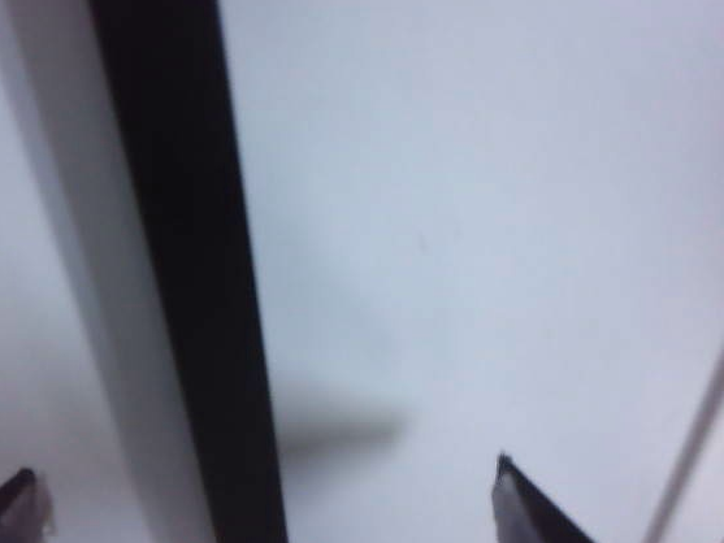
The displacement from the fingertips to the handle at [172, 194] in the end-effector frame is 14 millimetres left, 42 millimetres up and 19 millimetres forward.
